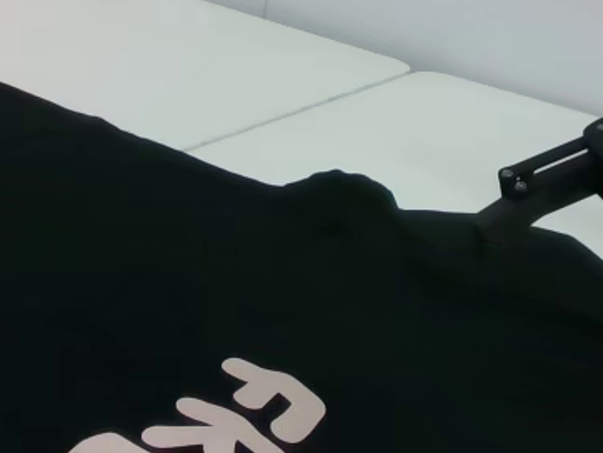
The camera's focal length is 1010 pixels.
Distance of the spot at pixel <353, 242> from the lens in cm? Digits only.
Answer: 51.6
Compared to the spot at pixel <75, 312>, how much farther from the lens is the spot at pixel <583, 87> in cm? Digits only.
Answer: 42.2
Estimate the camera's range to the spot at pixel <308, 22>. Use cm. Digits only.
Answer: 93.4
From this vantage point, how far off is the spot at pixel <470, 362> in cm? Digits only.
Answer: 43.2
Q: distance between the spot at pixel <75, 312> and the spot at pixel <583, 87> in cm? Digits only.
Answer: 55.2
Looking at this photo, what's the depth of the spot at pixel <542, 77> in cm? Digits only.
Answer: 85.3
i need the depth for the spot at pixel <282, 120>
Use cm. Digits only.
Answer: 69.9
